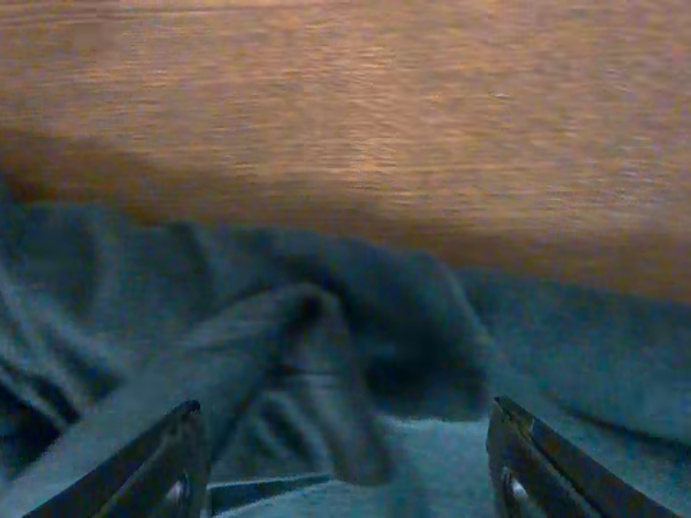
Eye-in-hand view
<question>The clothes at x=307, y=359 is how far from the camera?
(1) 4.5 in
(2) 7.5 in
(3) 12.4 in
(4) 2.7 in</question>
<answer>(1) 4.5 in</answer>
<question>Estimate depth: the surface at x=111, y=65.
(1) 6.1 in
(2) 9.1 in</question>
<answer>(1) 6.1 in</answer>
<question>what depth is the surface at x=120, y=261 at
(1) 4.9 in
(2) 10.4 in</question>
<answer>(1) 4.9 in</answer>
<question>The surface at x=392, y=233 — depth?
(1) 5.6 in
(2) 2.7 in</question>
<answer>(1) 5.6 in</answer>
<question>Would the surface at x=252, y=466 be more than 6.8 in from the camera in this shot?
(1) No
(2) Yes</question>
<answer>(1) No</answer>
